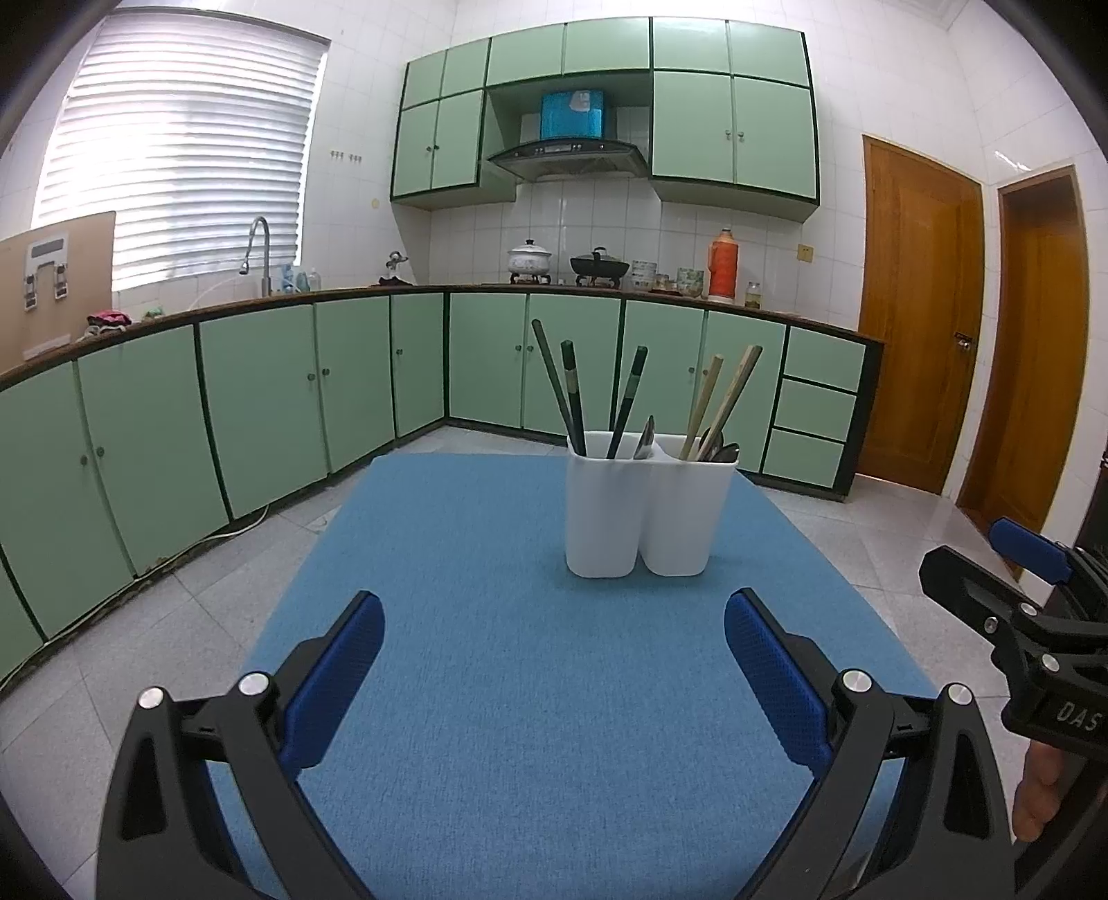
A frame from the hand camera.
Question: Does the width of the white utensil holder at pixel [606, 491] exceed 20 centimetres?
Answer: no

Question: Depth-wise, which is further back, the sink tap at pixel [244, 266] or the dark-handled utensil at pixel [579, 442]?
Answer: the sink tap

Question: What is the depth value of the wooden handle at pixel [752, 354]? Roughly is fine. Spell it out.
Answer: thirty-seven centimetres

Question: what is distance of the white utensil holder at pixel [606, 491] to the camera
Roughly is fine. Spell it out.
Answer: thirty-five centimetres

